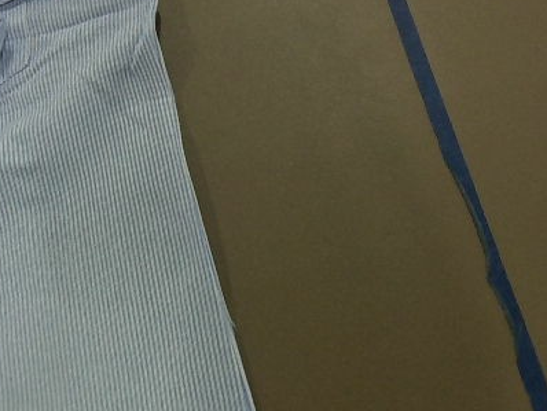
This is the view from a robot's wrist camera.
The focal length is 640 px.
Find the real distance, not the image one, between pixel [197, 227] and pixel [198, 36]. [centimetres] ~11.7 cm
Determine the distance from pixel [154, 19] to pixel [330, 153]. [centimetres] ~12.8 cm
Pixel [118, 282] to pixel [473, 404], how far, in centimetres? ~18.2 cm
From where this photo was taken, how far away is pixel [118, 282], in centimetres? ~32.9 cm
